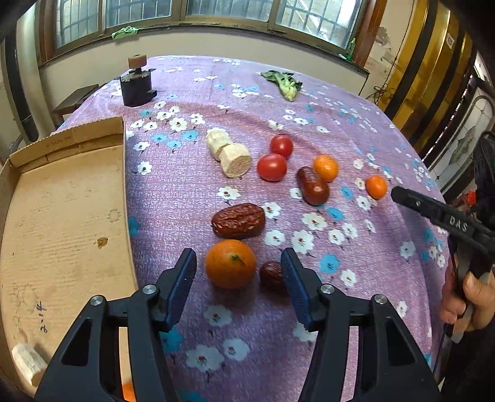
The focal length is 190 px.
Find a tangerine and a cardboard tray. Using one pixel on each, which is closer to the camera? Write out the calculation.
Tangerine: at (229, 261), depth ≈ 11.9 cm
Cardboard tray: at (78, 204), depth ≈ 14.2 cm
Depths: 11.9 < 14.2
Answer: tangerine
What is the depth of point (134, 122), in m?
0.23
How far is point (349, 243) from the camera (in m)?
0.17
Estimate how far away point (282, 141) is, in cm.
21.2
